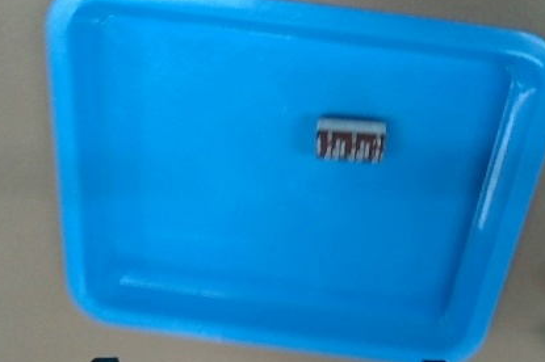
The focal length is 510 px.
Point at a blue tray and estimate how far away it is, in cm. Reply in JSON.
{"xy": [209, 226], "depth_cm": 40.6}
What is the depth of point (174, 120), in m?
0.37
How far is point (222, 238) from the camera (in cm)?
41.0
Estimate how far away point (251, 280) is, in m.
0.42
